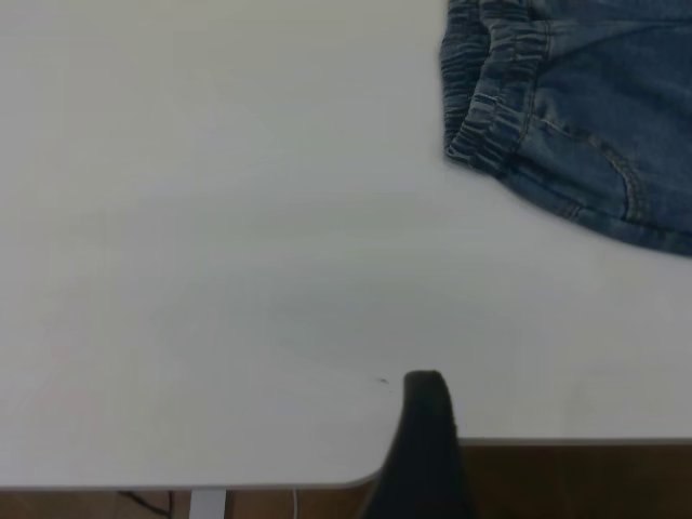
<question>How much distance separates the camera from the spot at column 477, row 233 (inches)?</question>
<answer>17.2 inches</answer>
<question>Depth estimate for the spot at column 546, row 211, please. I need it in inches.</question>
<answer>17.3 inches</answer>
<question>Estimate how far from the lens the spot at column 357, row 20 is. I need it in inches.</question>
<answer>19.8 inches</answer>
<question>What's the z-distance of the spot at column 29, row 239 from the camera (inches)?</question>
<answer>17.3 inches</answer>
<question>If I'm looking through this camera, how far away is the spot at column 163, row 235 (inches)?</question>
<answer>17.3 inches</answer>
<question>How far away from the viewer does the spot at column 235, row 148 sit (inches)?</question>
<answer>18.4 inches</answer>
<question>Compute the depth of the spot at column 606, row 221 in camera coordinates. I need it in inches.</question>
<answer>17.0 inches</answer>
